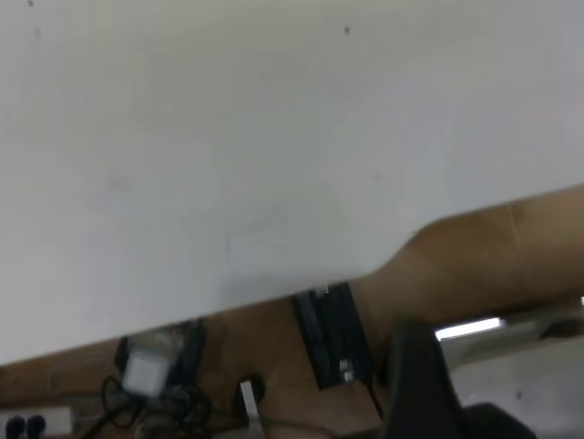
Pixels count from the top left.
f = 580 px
What distance separates the point at (452, 73) from the camera?
=> 38.7 centimeters
What's the 3D distance the point at (145, 314) to the point at (344, 96)?
=> 19.8 centimeters
Depth estimate for the point at (344, 96), please.
=> 38.9 centimeters
Say the depth of the point at (145, 314).
=> 38.8 centimeters
